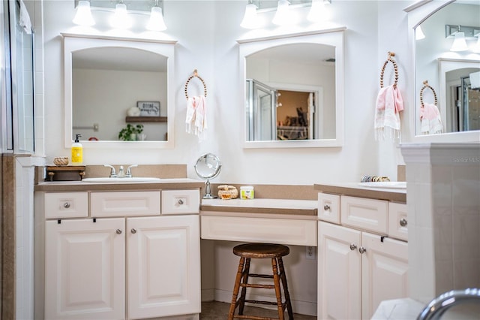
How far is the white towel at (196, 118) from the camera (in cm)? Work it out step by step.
Opposite edges: (199, 95), (199, 141)
Real span ≈ 31.6 cm
Apparent span = 141 - 95 = 46 px
Focal length ≈ 420 px
Distance from the camera = focal length × real span / apparent span = 420 × 31.6 / 46 = 288.5 cm
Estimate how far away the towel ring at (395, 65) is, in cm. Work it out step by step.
Opposite edges: (395, 54), (393, 86)
Real span ≈ 20.1 cm
Apparent span = √((395 - 393)² + (86 - 54)²) = 32 px
Distance from the camera = focal length × real span / apparent span = 420 × 20.1 / 32 = 263.8 cm
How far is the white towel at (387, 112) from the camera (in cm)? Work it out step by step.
Opposite edges: (388, 85), (384, 138)
Real span ≈ 31.9 cm
Apparent span = √((388 - 384)² + (138 - 85)²) = 53 px
Distance from the camera = focal length × real span / apparent span = 420 × 31.9 / 53 = 252.8 cm
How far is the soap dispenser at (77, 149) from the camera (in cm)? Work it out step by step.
Opposite edges: (77, 134), (77, 164)
Real span ≈ 20.2 cm
Apparent span = 164 - 134 = 30 px
Distance from the camera = focal length × real span / apparent span = 420 × 20.2 / 30 = 282.8 cm
